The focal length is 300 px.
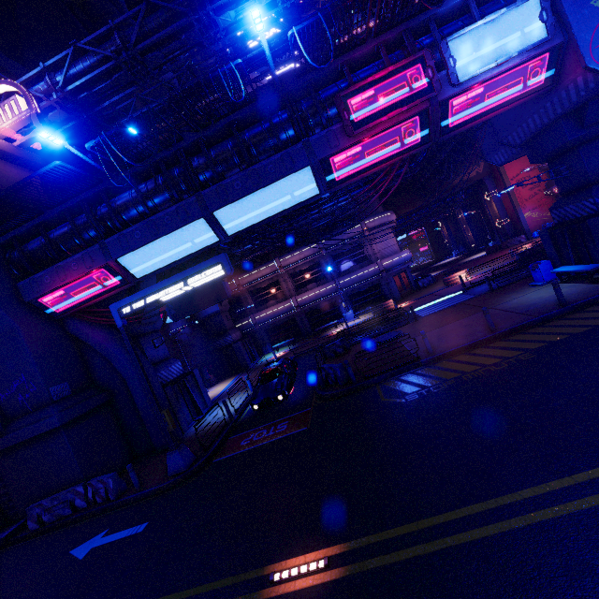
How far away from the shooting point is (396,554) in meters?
5.21

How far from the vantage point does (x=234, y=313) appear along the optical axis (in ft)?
114

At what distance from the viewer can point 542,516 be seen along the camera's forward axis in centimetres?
483

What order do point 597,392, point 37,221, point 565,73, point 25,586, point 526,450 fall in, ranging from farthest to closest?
point 37,221, point 565,73, point 25,586, point 597,392, point 526,450

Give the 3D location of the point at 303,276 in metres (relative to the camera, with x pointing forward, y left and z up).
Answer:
(33.50, -0.47, 2.56)

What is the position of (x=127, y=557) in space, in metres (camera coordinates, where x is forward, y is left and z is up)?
(8.28, 4.75, -7.13)

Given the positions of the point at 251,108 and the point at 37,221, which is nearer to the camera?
the point at 251,108

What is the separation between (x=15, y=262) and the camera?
14.2 metres

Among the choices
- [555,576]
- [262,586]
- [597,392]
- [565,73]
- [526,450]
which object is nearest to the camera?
[555,576]

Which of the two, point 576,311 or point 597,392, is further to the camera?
point 576,311

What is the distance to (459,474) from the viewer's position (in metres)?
6.35

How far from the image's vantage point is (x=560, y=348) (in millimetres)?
9555

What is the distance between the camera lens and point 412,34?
1184cm

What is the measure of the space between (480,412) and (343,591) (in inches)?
217

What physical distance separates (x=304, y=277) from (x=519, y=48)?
2477 cm

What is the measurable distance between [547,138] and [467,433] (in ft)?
49.7

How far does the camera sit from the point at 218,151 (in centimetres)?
1274

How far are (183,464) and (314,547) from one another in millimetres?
7743

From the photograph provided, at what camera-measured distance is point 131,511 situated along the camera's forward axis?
35.5 ft

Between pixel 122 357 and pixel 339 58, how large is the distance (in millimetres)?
16825

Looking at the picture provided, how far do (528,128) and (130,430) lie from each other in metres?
25.4

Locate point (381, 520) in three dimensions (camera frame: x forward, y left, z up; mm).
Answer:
(6016, -1645, -4446)

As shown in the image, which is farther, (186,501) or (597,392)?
(186,501)
